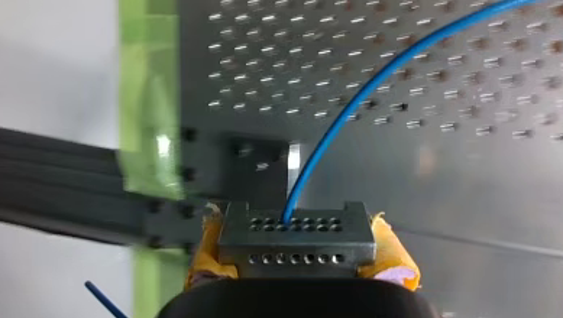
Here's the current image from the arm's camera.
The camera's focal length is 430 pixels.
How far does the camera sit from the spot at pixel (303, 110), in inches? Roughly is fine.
12
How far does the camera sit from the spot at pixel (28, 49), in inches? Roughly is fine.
15
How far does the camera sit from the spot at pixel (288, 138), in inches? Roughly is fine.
12
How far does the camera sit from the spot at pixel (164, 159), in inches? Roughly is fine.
13
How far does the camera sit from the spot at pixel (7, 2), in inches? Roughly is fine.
15
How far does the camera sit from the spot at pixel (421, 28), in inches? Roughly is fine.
10
